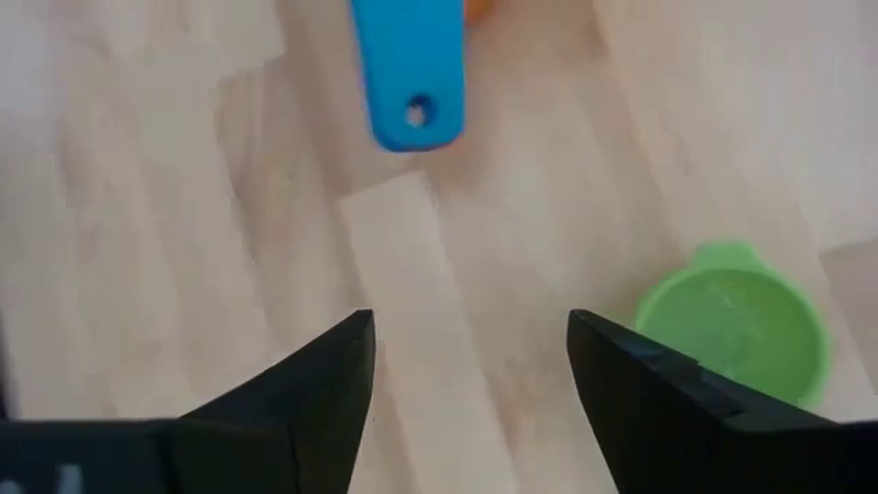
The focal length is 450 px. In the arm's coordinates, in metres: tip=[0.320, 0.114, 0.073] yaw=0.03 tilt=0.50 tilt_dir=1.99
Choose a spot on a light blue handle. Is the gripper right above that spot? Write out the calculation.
Light blue handle: at (409, 83)
Where the gripper would land: (498, 313)
Gap right in the picture ≈ -0.025 m
Gap up in the picture ≈ 0.077 m
Picture right, in the arm's axes = (cos(yaw), sin(yaw)) = (cos(0.03), sin(0.03)) = (1.000, 0.030)
Picture up, in the arm's axes = (-sin(yaw), cos(yaw)) = (-0.030, 1.000)
Move = gap right × picture right + gap up × picture up = -0.025 × (1.000, 0.030) + 0.077 × (-0.030, 1.000) = (-0.027, 0.076) m
Goal = tip + move = (0.320, 0.114) + (-0.027, 0.076) = (0.293, 0.190) m
Distance to move = √((-0.027)² + 0.076²) = 0.081 m
Lined up (within 0.02 m)? 0.081 ≥ 0.02, so no
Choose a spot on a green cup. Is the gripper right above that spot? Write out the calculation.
Green cup: at (742, 330)
Where the gripper would land: (498, 313)
Gap right in the picture ≈ 0.086 m
Gap up in the picture ≈ -0.004 m
Picture right, in the arm's axes = (cos(yaw), sin(yaw)) = (cos(0.03), sin(0.03)) = (1.000, 0.030)
Picture up, in the arm's axes = (-sin(yaw), cos(yaw)) = (-0.030, 1.000)
Move = gap right × picture right + gap up × picture up = 0.086 × (1.000, 0.030) + (-0.004) × (-0.030, 1.000) = (0.086, -0.001) m
Goal = tip + move = (0.320, 0.114) + (0.086, -0.001) = (0.406, 0.113) m
Distance to move = √(0.086² + (-0.001)²) = 0.086 m
Lined up (within 0.02 m)? 0.086 ≥ 0.02, so no
